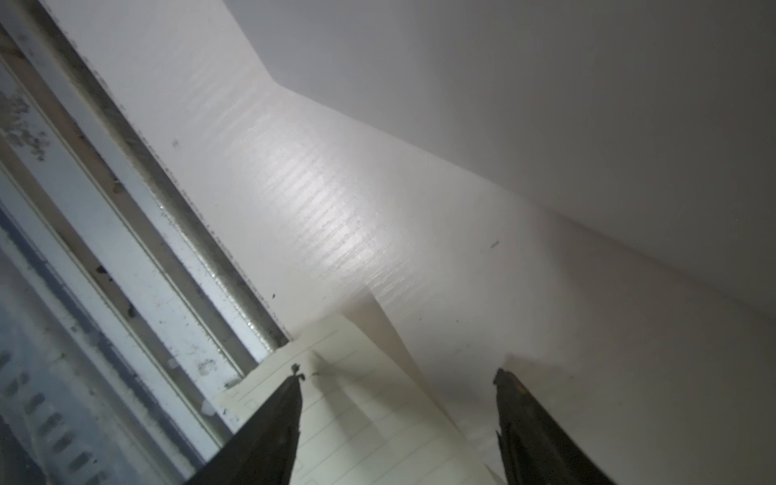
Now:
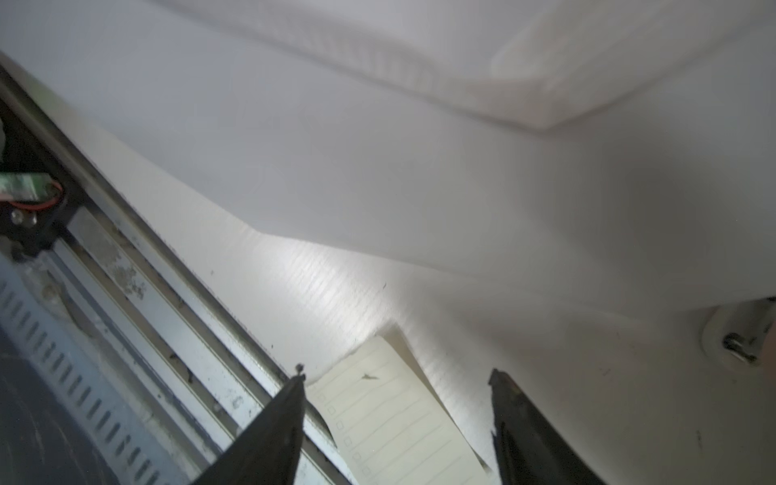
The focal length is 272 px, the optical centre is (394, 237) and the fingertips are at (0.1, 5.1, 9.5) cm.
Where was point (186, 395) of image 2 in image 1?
[122, 335]
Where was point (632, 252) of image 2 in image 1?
out of view
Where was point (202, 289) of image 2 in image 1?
[157, 170]
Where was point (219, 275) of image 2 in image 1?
[186, 151]
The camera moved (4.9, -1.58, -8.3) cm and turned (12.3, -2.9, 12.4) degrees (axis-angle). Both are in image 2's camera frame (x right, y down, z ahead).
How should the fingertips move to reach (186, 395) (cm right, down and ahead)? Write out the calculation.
Same point in image 1: (122, 335)
Lens distortion: small, but non-square pixels can throw off triangulation
Depth by eye ≈ 19.2 cm
Right of the camera ≈ -14.7 cm
Down from the camera ≈ 10.4 cm
From the fingertips = (right, down, depth) - fingertips = (-14.7, 10.4, 19.2) - (0.1, 5.1, 9.5) = (-14.8, 5.3, 9.7) cm
Is that point where the fingertips would close? no
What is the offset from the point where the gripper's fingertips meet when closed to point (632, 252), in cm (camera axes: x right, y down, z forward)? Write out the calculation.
Same point in image 1: out of view, so can't triangulate
Depth by eye ≈ 16.0 cm
Right of the camera = (x - centre x) · depth / focal length = (632 - 394) · 16.0 / 272 = 14.0 cm
Down from the camera = (y - centre y) · depth / focal length = (252 - 237) · 16.0 / 272 = 0.9 cm
From the fingertips = (right, down, depth) - fingertips = (14.0, 0.9, 16.0) - (0.1, 5.1, 9.5) = (13.9, -4.2, 6.5) cm
Is that point where the fingertips would close? no
